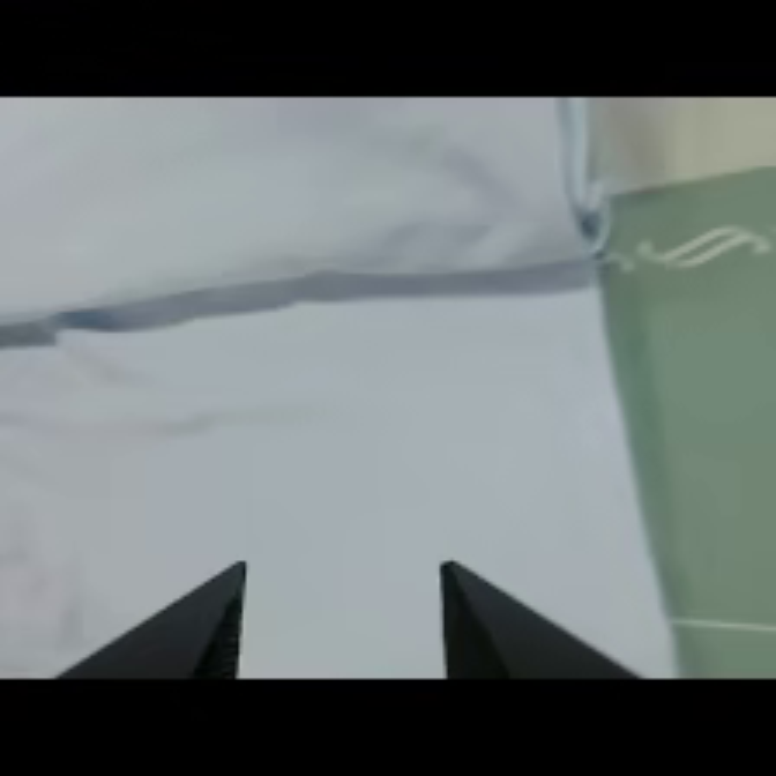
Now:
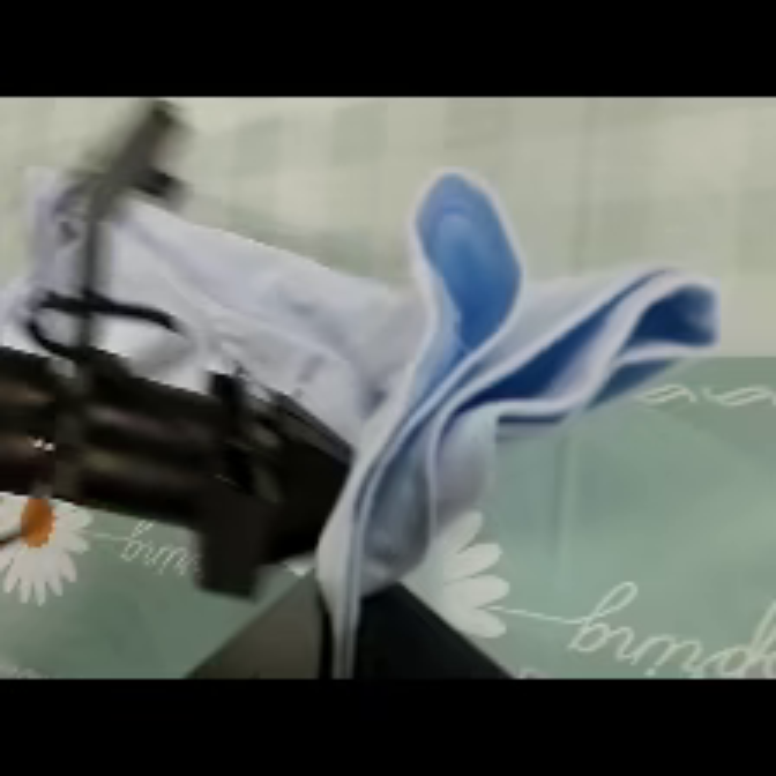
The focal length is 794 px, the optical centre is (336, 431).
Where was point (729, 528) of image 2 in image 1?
[499, 482]
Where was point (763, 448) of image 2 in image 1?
[515, 377]
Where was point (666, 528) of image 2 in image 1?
[434, 491]
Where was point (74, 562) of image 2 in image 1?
out of view
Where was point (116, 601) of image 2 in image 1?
out of view
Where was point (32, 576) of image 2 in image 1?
out of view
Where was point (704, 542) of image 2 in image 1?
[477, 502]
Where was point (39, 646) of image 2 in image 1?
out of view
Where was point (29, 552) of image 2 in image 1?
out of view
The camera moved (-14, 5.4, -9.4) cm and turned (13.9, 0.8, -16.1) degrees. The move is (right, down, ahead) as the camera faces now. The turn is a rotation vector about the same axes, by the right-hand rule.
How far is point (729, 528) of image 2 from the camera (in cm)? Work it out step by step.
In image 1: (499, 482)
Lens distortion: small
With the camera's turn undone = (499, 482) rotated by (-13.9, -0.8, 16.1) degrees = (446, 725)
Disparity in x = 446 - 729 = -283 px
Pixels from centre = 446 - 336 = 110 px
Depth = (focal length * move right - pixels from centre * move ahead) / disparity = (794 * (-14) - 110 * (-9.4)) / (-283) = (-11116 - (-1034)) / (-283) = -10082 / (-283) = 35.6 cm
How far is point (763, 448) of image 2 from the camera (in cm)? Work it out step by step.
In image 1: (515, 377)
Lens distortion: small
With the camera's turn undone = (515, 377) rotated by (-13.9, -0.8, 16.1) degrees = (488, 620)
Disparity in x = 488 - 763 = -275 px
Pixels from centre = 488 - 336 = 152 px
Depth = (focal length * move right - pixels from centre * move ahead) / disparity = (794 * (-14) - 152 * (-9.4)) / (-275) = (-11116 - (-1428.8)) / (-275) = -9687.2 / (-275) = 35.2 cm
